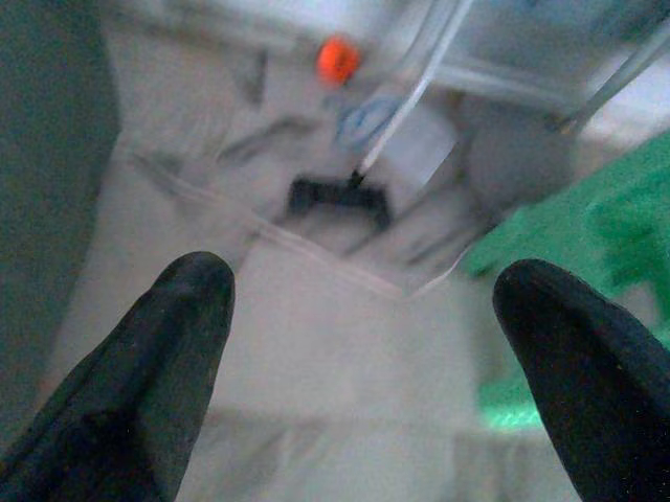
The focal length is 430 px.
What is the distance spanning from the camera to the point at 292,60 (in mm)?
982

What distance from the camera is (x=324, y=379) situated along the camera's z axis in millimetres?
713

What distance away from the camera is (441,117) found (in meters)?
1.006

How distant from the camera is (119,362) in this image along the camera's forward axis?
2.39 inches

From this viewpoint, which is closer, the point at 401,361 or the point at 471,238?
the point at 401,361

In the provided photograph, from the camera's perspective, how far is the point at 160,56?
0.895 m

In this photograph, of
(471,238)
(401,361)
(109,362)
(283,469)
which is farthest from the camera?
(471,238)

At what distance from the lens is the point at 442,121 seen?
1002 mm

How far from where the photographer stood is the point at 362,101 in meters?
0.979

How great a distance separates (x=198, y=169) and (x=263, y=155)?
0.130 meters

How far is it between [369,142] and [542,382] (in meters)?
0.885

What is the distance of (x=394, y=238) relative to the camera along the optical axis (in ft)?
2.785

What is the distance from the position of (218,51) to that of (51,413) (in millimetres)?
1018

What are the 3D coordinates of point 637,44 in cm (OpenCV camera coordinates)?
(57.5, -39.6, 82.2)

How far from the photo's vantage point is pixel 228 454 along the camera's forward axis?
635 mm

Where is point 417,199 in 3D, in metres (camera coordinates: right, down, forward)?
(0.165, -0.106, 0.897)

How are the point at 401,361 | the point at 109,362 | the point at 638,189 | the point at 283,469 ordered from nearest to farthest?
the point at 109,362 → the point at 638,189 → the point at 283,469 → the point at 401,361

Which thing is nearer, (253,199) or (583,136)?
(253,199)

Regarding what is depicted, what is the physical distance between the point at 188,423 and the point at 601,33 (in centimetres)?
104.3

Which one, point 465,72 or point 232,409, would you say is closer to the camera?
point 232,409

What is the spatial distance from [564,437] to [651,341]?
2.3 centimetres

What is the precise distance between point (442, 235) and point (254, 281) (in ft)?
1.274

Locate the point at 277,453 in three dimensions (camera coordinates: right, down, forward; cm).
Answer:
(-9.2, 31.2, 65.1)
